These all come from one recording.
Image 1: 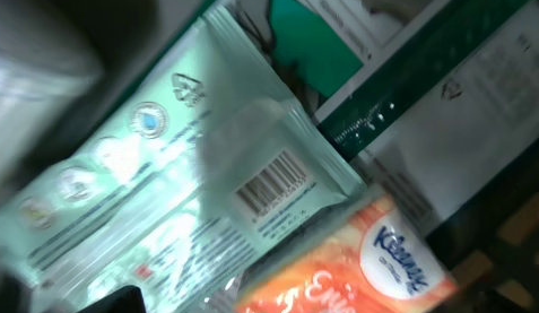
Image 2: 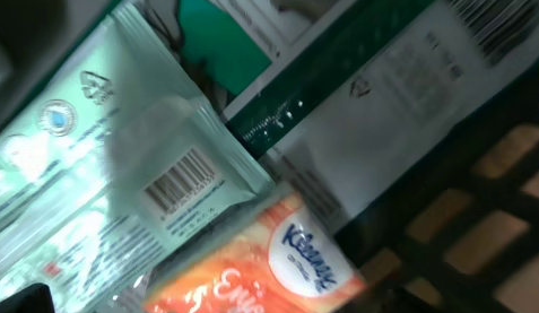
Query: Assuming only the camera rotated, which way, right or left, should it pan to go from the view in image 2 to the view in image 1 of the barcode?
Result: left
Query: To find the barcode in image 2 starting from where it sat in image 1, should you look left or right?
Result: left
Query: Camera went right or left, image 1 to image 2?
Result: right
